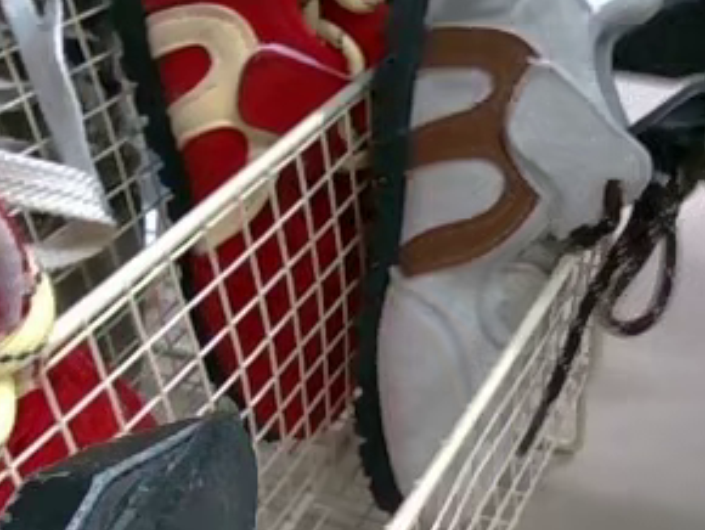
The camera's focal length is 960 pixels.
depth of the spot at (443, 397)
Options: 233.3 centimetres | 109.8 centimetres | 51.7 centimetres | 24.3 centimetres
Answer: 24.3 centimetres
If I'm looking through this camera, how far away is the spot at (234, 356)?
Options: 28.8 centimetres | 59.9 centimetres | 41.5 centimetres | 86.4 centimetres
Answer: 28.8 centimetres
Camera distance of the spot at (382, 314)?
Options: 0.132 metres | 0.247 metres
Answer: 0.247 metres
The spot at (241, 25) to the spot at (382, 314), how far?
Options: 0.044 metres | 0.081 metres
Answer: 0.081 metres
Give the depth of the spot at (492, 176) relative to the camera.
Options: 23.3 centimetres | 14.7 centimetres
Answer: 23.3 centimetres
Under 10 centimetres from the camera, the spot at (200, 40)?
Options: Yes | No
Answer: No
